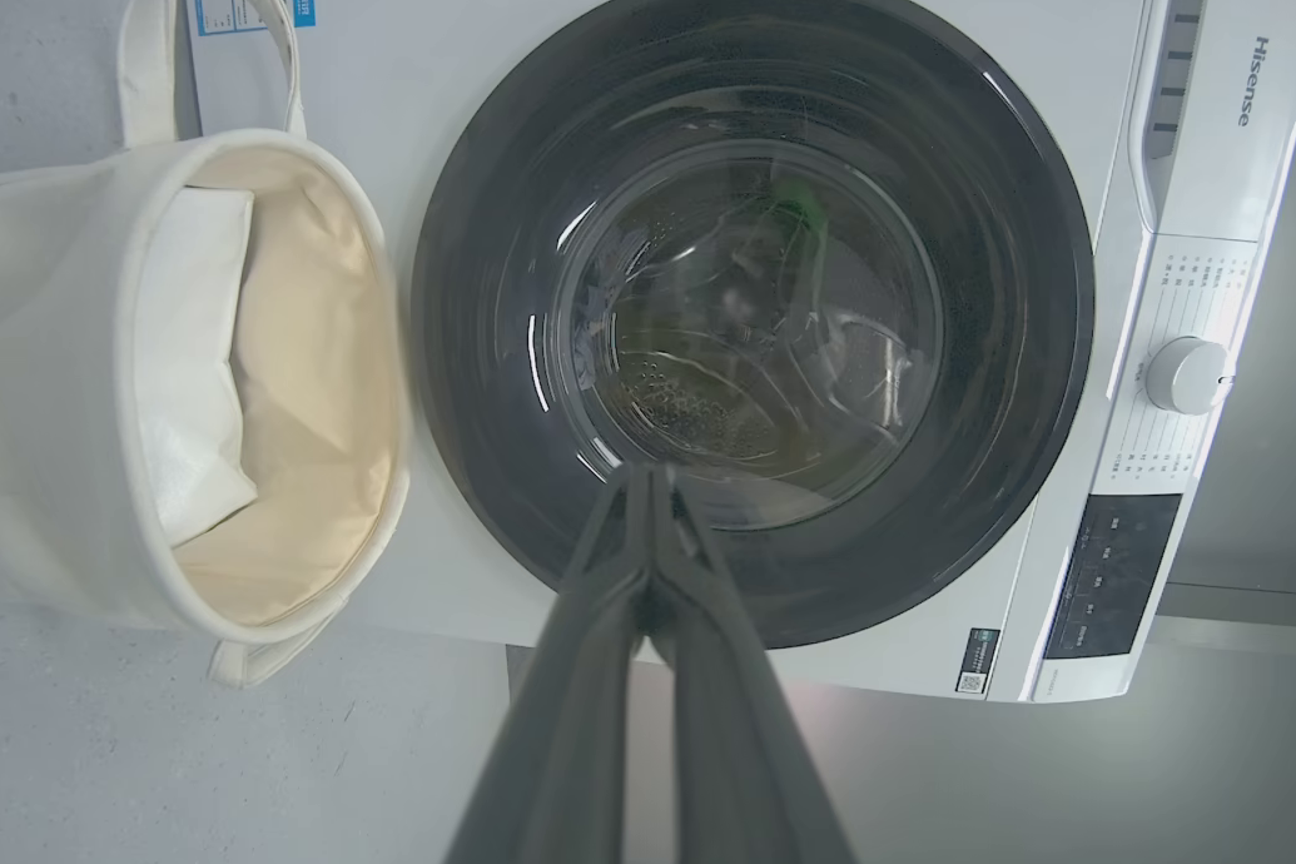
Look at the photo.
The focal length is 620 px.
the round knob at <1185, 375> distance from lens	44 cm.
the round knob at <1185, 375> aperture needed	5 cm.
